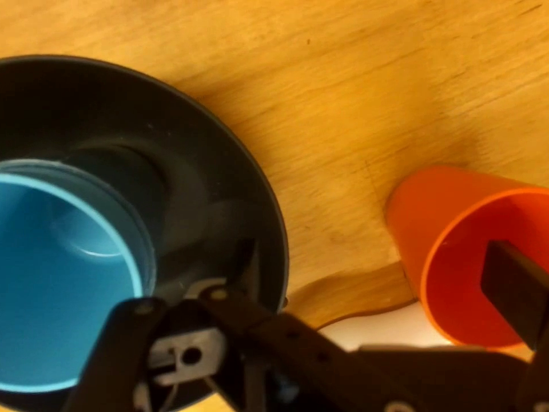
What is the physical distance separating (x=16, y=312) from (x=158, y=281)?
87mm

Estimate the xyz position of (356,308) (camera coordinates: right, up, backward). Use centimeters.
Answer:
(5.4, -6.6, -27.1)

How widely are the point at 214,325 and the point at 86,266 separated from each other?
0.438ft

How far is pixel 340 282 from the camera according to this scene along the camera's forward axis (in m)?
0.26

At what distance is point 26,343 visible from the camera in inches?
6.39

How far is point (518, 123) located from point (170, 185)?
0.20 metres

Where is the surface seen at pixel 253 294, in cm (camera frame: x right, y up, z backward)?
(-0.7, -2.8, -13.1)

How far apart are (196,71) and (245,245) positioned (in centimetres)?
11.1

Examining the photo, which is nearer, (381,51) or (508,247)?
(508,247)

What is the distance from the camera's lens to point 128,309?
4.25 inches

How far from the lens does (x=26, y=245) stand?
0.20 m

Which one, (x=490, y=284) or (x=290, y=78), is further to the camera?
(x=290, y=78)

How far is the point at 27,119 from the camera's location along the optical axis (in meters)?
0.19

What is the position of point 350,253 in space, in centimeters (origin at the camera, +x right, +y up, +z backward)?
(4.7, -3.0, -25.8)

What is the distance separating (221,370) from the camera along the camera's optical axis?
0.382 ft

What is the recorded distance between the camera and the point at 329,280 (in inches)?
10.35

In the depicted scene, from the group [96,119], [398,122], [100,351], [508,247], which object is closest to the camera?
[100,351]

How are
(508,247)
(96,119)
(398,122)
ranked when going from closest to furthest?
(508,247)
(96,119)
(398,122)

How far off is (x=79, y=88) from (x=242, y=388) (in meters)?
0.14

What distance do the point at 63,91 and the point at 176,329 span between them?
0.397 ft

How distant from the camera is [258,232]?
0.665 ft

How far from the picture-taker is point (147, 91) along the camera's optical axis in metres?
0.17

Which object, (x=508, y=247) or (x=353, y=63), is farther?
(x=353, y=63)
